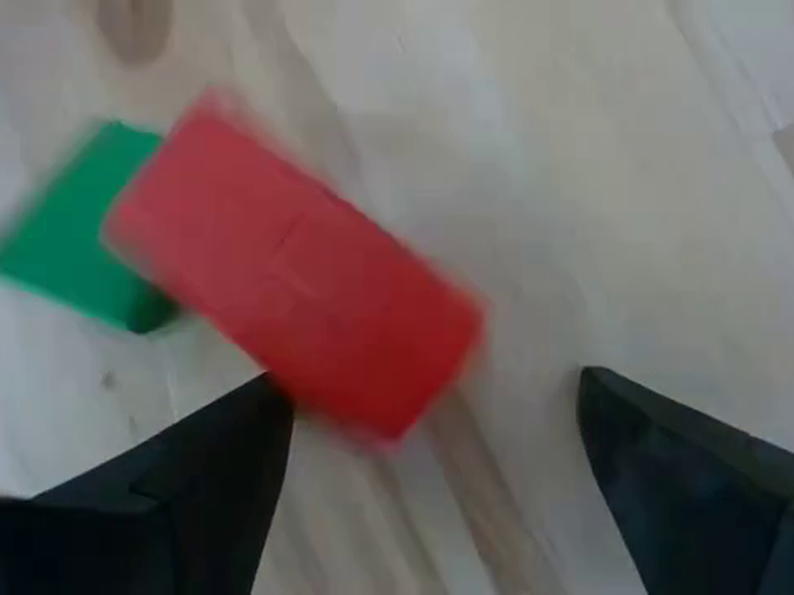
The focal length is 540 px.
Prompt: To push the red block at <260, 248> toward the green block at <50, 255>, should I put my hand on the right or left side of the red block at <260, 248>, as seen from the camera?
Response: right

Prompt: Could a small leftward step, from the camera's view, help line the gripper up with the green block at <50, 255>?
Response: yes

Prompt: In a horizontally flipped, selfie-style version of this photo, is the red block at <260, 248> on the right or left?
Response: right

